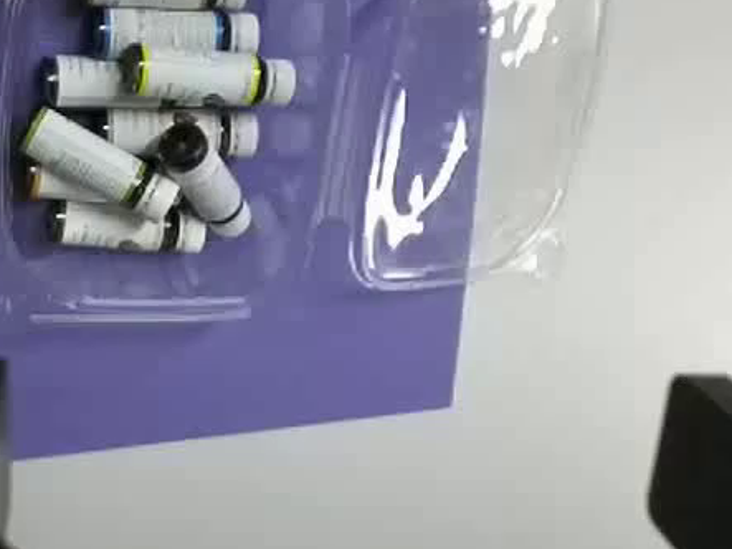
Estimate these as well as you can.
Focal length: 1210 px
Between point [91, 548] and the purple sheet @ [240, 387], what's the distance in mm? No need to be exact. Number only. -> 133
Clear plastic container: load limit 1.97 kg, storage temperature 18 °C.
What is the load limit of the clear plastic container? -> The clear plastic container's load limit is 1.97 kg.
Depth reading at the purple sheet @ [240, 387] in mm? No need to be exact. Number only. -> 687
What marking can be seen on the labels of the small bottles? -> The pale labels have rows of small printed text on them.
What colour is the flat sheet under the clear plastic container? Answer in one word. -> Purple
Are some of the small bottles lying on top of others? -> Yes, some are stacked on others.
